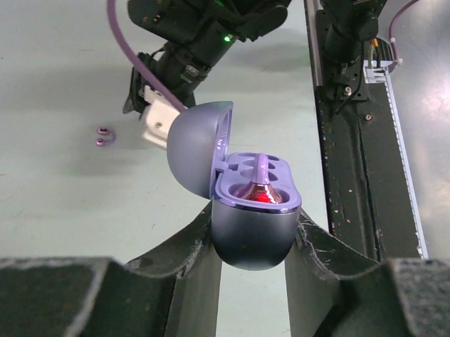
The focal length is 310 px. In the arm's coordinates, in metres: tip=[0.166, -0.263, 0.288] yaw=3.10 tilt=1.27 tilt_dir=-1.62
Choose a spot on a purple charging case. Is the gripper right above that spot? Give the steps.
Purple charging case: at (253, 230)
Where the gripper would land: (255, 205)
Gap right in the image ≈ -0.002 m
Gap up in the image ≈ -0.023 m
Image right, in the arm's axes = (cos(yaw), sin(yaw)) = (cos(3.10), sin(3.10)) = (-0.999, 0.042)
Image up, in the arm's axes = (-sin(yaw), cos(yaw)) = (-0.042, -0.999)
Move = gap right * image right + gap up * image up = -0.002 * (-0.999, 0.042) + (-0.023) * (-0.042, -0.999) = (0.003, 0.023) m
Goal = tip + move = (0.166, -0.263) + (0.003, 0.023) = (0.169, -0.240) m
Distance to move = sqrt(0.003^2 + 0.023^2) = 0.023 m
Lined up (within 0.02 m)? 0.023 >= 0.02, so no
